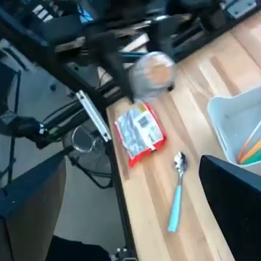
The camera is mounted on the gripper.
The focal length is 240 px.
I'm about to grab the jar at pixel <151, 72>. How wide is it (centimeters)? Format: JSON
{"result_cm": 4.8}
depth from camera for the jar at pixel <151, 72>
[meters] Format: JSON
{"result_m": 0.219}
